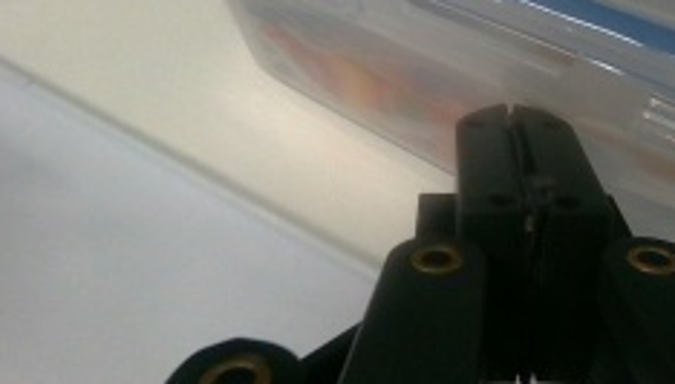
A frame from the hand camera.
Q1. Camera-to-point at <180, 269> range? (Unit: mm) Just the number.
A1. 173

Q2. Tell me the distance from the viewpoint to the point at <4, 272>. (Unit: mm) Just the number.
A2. 185

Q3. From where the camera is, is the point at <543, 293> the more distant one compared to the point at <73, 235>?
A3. no

